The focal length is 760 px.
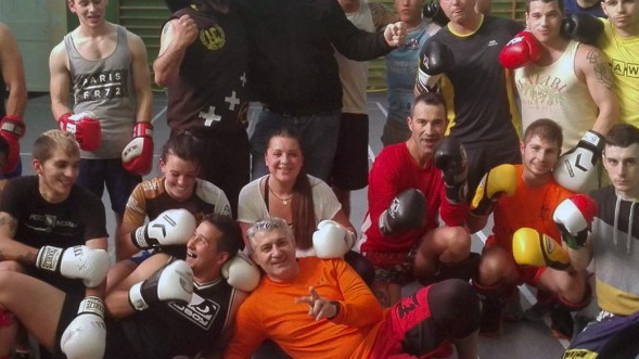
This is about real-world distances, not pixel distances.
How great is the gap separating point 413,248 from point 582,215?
0.93 meters

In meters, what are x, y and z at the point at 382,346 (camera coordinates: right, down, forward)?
(0.24, 0.64, 2.96)

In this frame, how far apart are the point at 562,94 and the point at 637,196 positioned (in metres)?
0.65

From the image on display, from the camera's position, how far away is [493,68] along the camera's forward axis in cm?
377

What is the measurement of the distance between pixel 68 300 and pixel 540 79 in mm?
2321

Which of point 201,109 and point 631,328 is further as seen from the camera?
point 201,109

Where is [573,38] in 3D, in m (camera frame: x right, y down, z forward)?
(1.17, -0.65, 3.59)

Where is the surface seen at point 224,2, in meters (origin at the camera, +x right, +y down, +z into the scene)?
(-0.46, -0.85, 3.63)

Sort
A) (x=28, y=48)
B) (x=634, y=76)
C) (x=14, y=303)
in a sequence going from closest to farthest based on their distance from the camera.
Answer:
(x=14, y=303)
(x=634, y=76)
(x=28, y=48)

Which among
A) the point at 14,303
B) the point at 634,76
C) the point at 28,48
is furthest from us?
the point at 28,48

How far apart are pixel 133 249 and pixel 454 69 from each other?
176 centimetres

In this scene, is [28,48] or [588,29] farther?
[28,48]

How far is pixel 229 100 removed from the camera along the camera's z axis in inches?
144

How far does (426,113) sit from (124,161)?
1.41 m

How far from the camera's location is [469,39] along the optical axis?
3.81 meters

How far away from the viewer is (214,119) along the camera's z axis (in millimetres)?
3627

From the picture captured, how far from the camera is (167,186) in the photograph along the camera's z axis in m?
3.31

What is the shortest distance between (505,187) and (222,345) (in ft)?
4.59

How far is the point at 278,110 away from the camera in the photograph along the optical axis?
3884 mm

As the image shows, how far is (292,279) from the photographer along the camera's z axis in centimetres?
306

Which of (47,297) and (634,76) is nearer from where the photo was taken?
(47,297)

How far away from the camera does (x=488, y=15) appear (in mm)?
4082

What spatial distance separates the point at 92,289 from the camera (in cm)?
288
